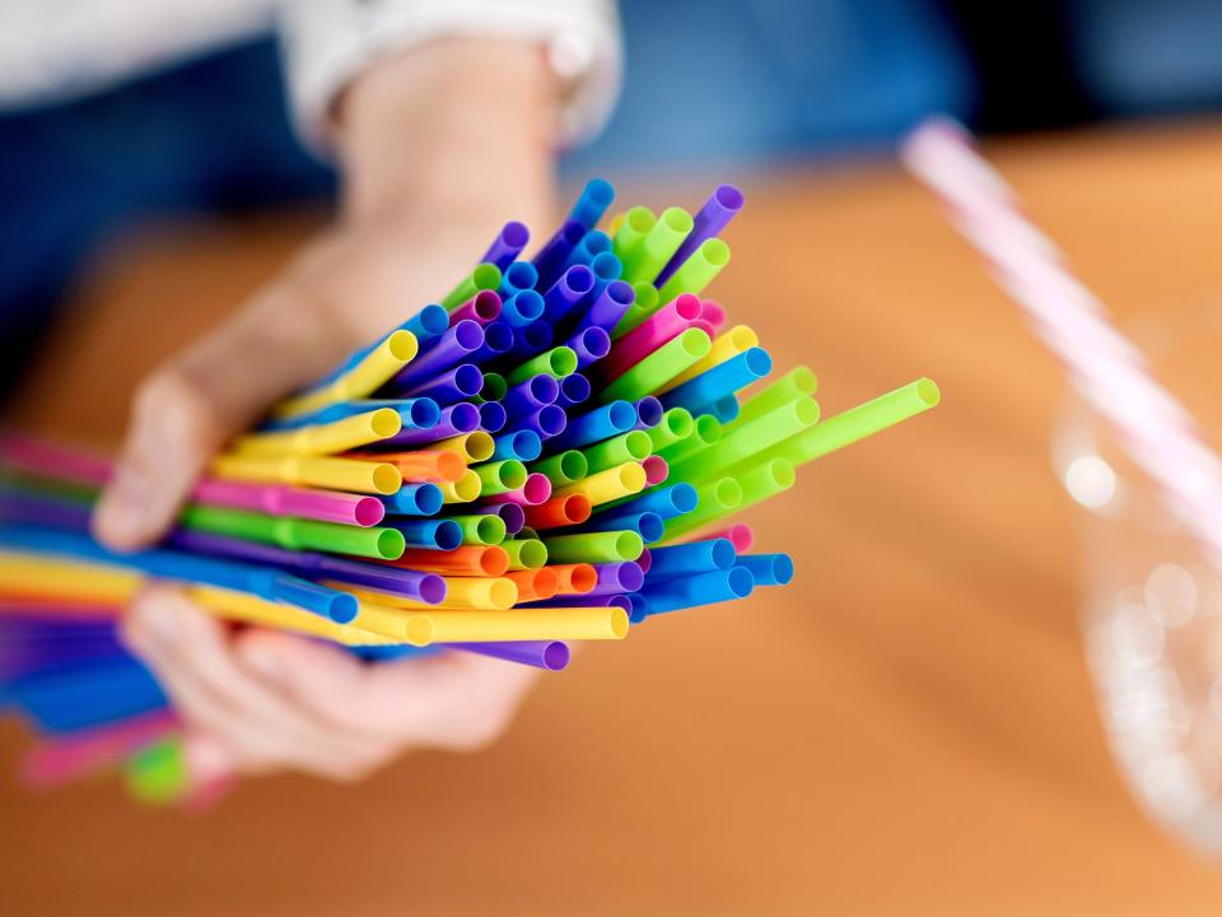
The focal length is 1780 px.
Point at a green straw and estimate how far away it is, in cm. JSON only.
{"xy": [295, 531], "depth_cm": 38.4}
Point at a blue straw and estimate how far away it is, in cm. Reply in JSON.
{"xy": [719, 380], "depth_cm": 35.0}
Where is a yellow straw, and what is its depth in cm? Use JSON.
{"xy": [311, 473], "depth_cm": 37.5}
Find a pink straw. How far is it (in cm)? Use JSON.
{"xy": [651, 335], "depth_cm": 34.9}
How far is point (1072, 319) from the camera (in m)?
0.52
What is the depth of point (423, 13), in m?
0.56
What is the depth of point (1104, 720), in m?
0.57
